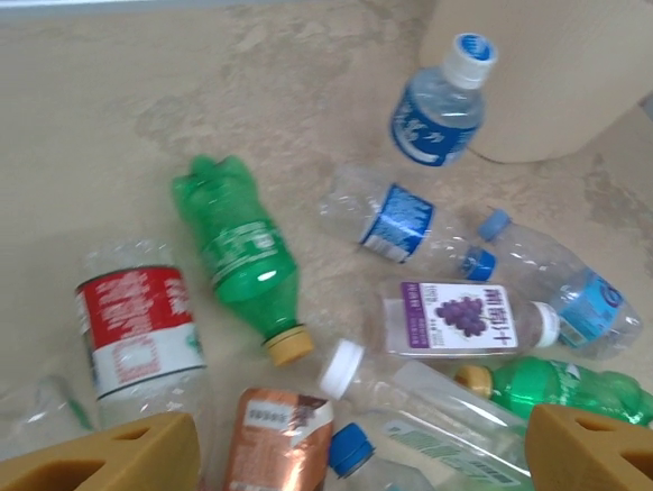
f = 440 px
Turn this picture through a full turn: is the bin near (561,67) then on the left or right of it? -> right
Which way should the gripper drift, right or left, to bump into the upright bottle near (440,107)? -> right
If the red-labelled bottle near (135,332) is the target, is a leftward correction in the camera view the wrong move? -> no
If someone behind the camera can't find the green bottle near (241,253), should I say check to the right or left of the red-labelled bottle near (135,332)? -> right
